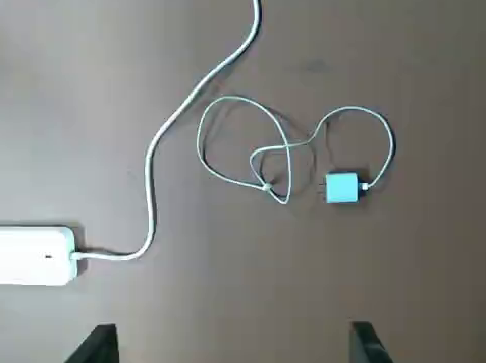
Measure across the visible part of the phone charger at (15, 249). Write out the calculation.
Real span ≈ 9.1 cm
Edges: (15, 226), (15, 283)
Span in pixels = 283 - 226 = 57 px
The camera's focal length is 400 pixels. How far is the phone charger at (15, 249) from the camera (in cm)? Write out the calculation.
Distance from the camera = focal length * real span / span in pixels = 400 * 9.1 / 57 = 63.9 cm
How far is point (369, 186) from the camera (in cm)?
58.3
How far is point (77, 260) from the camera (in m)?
0.636
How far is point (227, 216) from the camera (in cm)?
60.8
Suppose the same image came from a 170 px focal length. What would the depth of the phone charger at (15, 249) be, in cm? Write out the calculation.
Distance from the camera = focal length * real span / span in pixels = 170 * 9.1 / 57 = 27.1 cm
